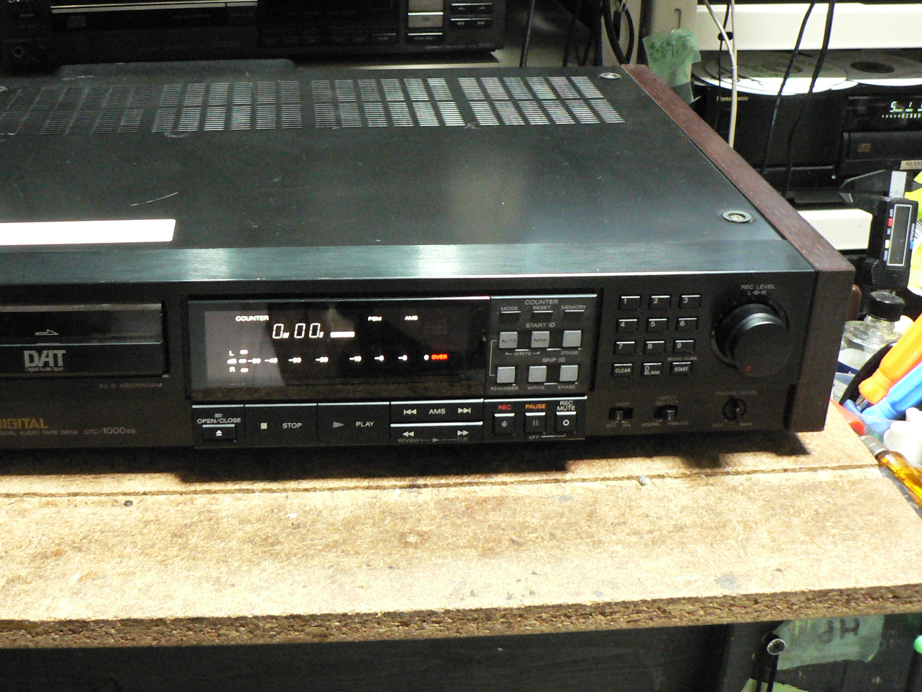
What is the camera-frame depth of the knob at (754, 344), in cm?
53.9
